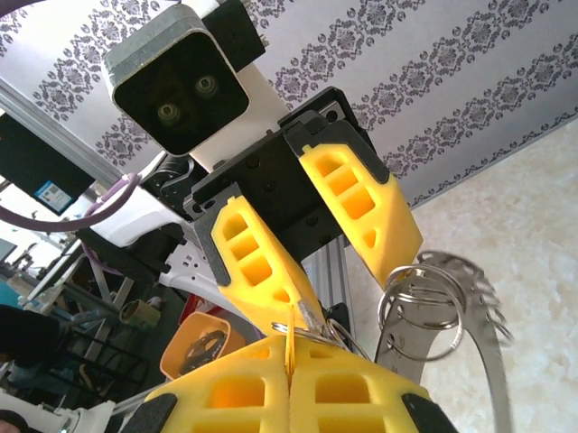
the spot at x=104, y=258 camera distance = 45.3 centimetres.
depth difference (the spot at x=4, y=317 farther than the spot at x=167, y=181) = 208.8 centimetres.
the spot at x=172, y=414 depth (from camera) = 5.8 centimetres.
3D distance between the spot at x=4, y=317 and the spot at x=467, y=419 = 293.2 centimetres.
the spot at x=467, y=419 vs the spot at x=227, y=34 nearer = The spot at x=227, y=34.
the spot at x=55, y=54 observed depth = 62.9 centimetres.
spatial distance the spot at x=227, y=34 to the spot at x=167, y=181 = 17.8 centimetres.
